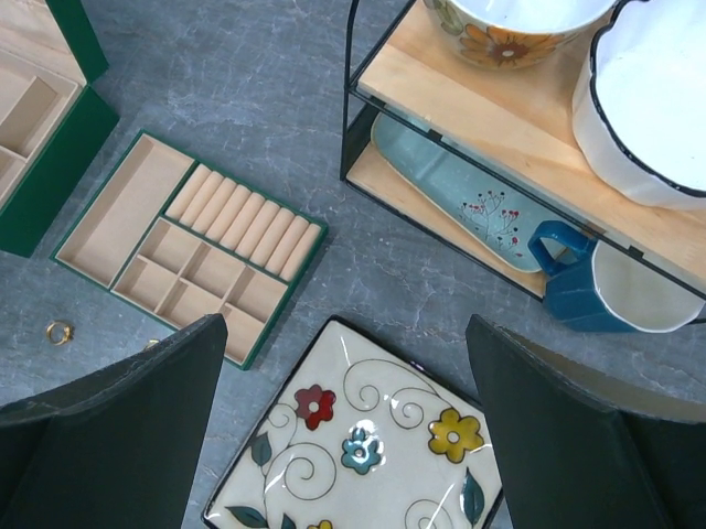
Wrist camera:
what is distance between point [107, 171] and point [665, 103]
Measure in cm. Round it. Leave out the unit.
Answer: 49
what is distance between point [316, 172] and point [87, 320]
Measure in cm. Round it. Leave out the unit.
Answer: 27
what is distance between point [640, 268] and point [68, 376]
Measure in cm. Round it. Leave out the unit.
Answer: 49
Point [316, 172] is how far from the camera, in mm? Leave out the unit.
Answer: 450
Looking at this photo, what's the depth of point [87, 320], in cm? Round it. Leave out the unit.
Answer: 41
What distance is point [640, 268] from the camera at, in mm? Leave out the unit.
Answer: 305
